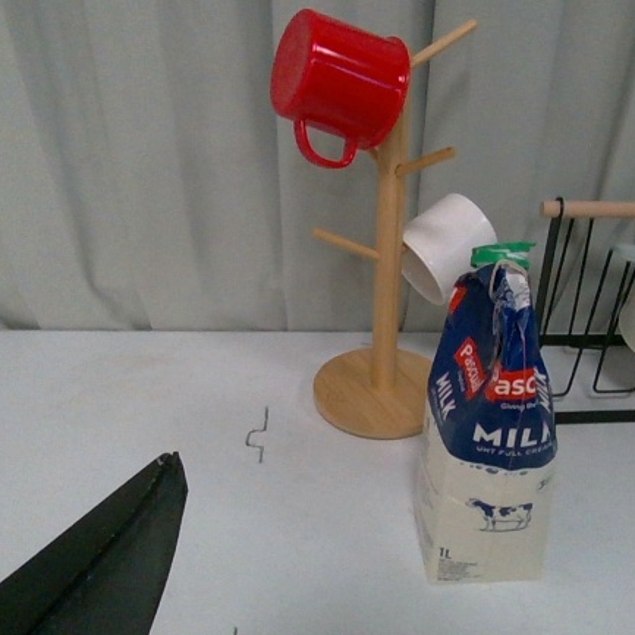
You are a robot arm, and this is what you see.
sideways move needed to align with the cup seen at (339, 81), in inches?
Roughly 0.8 in left.
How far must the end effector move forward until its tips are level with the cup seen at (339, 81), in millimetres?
Looks like 312 mm.
